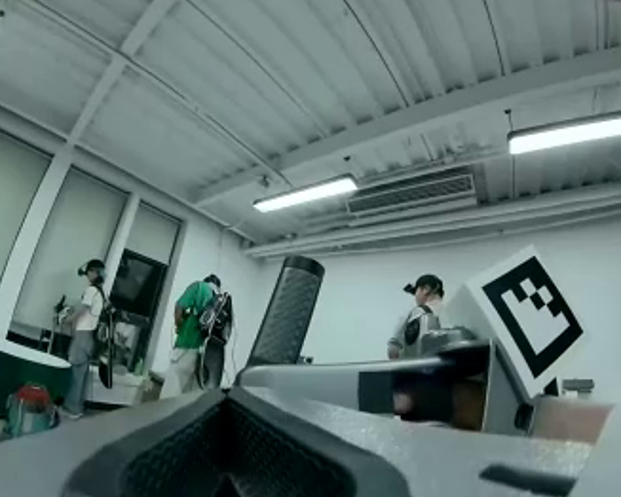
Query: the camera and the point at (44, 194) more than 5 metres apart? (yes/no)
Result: no
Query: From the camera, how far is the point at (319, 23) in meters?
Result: 1.61 metres
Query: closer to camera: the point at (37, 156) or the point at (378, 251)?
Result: the point at (37, 156)
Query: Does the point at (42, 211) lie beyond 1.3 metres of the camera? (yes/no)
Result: yes
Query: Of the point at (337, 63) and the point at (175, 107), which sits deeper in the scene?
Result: the point at (175, 107)
